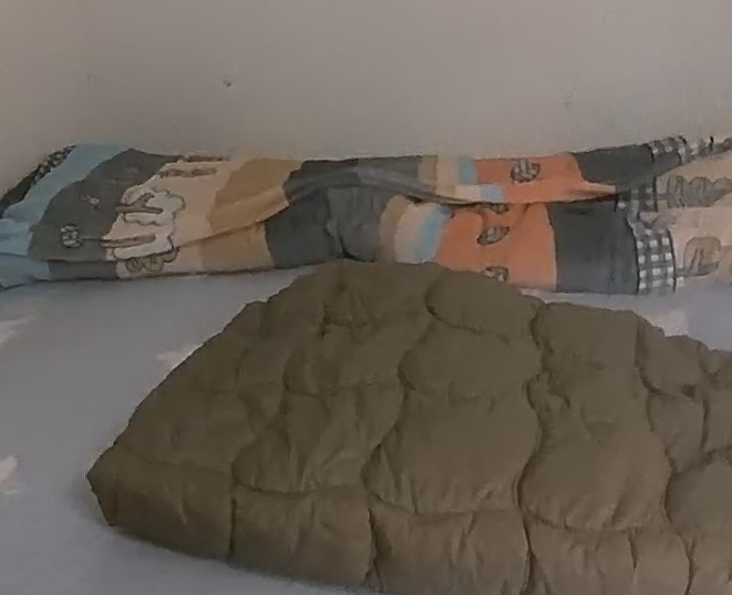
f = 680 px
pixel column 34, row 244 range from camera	108.7cm
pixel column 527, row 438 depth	43.7cm
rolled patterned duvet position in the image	column 444, row 215
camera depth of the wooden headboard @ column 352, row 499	no wooden headboard visible
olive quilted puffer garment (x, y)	column 468, row 448
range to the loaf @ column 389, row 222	not found
